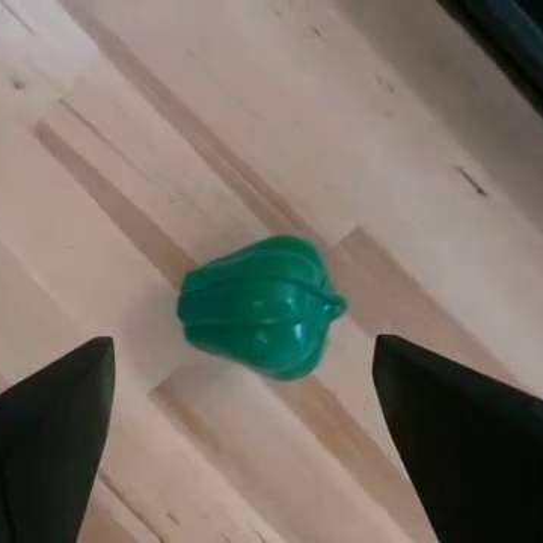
How wide should I open the fingers to get around the green pepper at pixel (260, 302)? No need to be exact. Tell me briefly. -> Roughly 2 inches.
Depth of the green pepper at pixel (260, 302) from the viewer? No need to be exact. Answer in a sentence. -> I'd say 6 inches.
